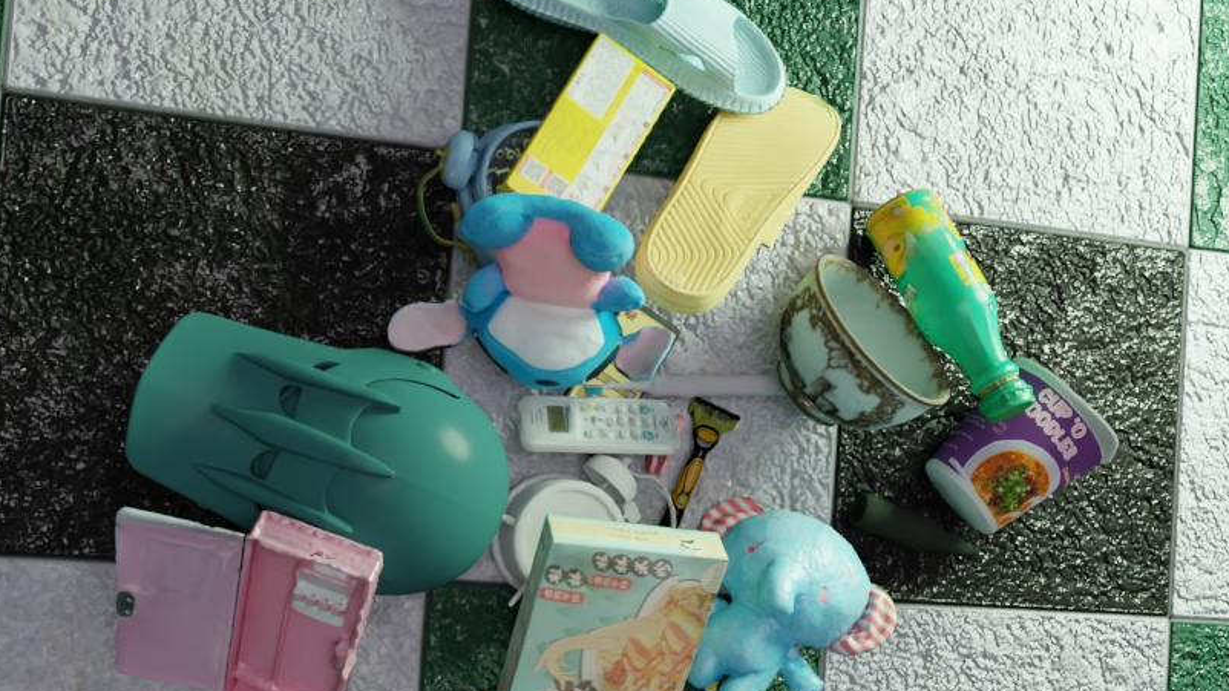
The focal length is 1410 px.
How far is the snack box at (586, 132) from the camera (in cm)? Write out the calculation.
Opposite edges: (615, 41), (519, 193)
Real span ≈ 14.3 cm
Span in pixels = sqrt((615 - 519)^2 + (193 - 41)^2) = 180 px
Distance from the camera = focal length * real span / span in pixels = 1410 * 14.3 / 180 = 112.0 cm
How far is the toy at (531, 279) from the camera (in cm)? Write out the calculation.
Opposite edges: (398, 310), (640, 308)
Real span ≈ 18.8 cm
Span in pixels = sqrt((640 - 398)^2 + (310 - 308)^2) = 242 px
Distance from the camera = focal length * real span / span in pixels = 1410 * 18.8 / 242 = 109.5 cm
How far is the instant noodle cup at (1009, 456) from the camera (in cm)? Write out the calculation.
Opposite edges: (957, 514), (1078, 394)
Real span ≈ 14.8 cm
Span in pixels = sqrt((1078 - 957)^2 + (514 - 394)^2) = 170 px
Distance from the camera = focal length * real span / span in pixels = 1410 * 14.8 / 170 = 122.8 cm
